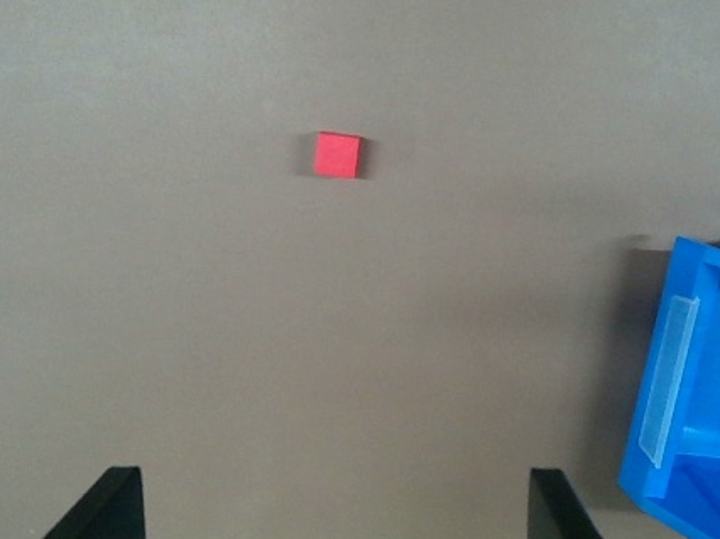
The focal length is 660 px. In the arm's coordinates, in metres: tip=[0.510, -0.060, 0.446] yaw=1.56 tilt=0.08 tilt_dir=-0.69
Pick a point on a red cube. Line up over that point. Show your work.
Red cube: at (337, 147)
Going straight down, the gripper lands at: (390, 262)
Gap right in the image ~ -0.042 m
Gap up in the image ~ 0.102 m
Image right, in the arm's axes = (cos(yaw), sin(yaw)) = (cos(1.56), sin(1.56)) = (0.011, 1.000)
Image up, in the arm's axes = (-sin(yaw), cos(yaw)) = (-1.000, 0.011)
Move = gap right * image right + gap up * image up = -0.042 * (0.011, 1.000) + 0.102 * (-1.000, 0.011) = (-0.102, -0.041) m
Target = tip + move = (0.510, -0.060) + (-0.102, -0.041) = (0.408, -0.101) m
Length of the move = sqrt((-0.102)**2 + (-0.041)**2) = 0.110 m
Lined up already (within 0.02 m)? 0.110 >= 0.02, so no
